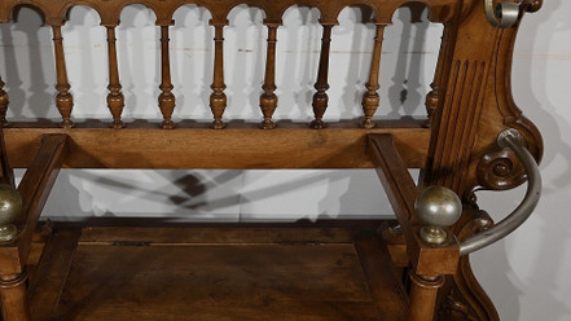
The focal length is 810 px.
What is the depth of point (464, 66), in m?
1.465
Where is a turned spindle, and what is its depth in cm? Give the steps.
Position in the image: (218, 78)
Edge pixels: (218, 128), (219, 25)
Apparent size = √((219 − 218)² + (128 − 25)²) = 103 px
True size ≈ 19.4 cm
Depth = focal length × true size / apparent size = 810 × 19.4 / 103 = 152.6 cm
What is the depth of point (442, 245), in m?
1.203
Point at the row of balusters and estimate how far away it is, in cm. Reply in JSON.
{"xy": [218, 82], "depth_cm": 150.9}
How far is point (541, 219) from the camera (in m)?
1.804
